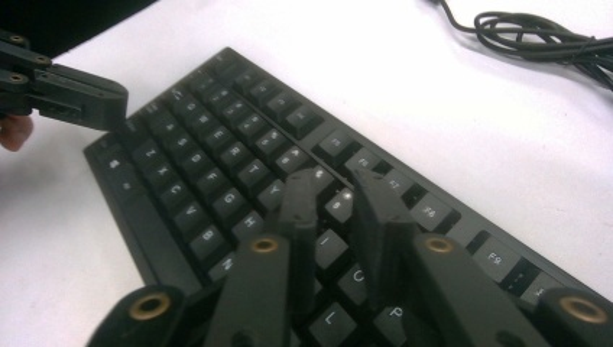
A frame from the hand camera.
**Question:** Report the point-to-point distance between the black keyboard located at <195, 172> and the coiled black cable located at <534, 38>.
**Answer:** about 8.7 in

